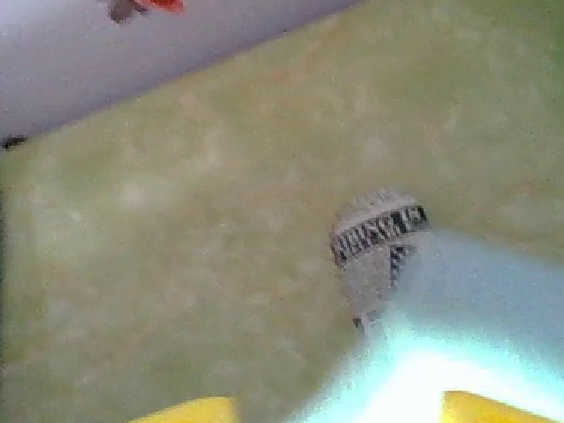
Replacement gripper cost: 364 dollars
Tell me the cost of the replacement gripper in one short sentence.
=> The replacement gripper costs 364 dollars.
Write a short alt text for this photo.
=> A grey and black patterned sock is seen over a mottled green surface, partly hidden by a bright, blurry pale object.
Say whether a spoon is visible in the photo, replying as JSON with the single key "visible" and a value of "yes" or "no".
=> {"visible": "no"}
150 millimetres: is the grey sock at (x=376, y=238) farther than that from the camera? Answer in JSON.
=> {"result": true}
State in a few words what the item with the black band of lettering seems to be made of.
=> Knitted fabric
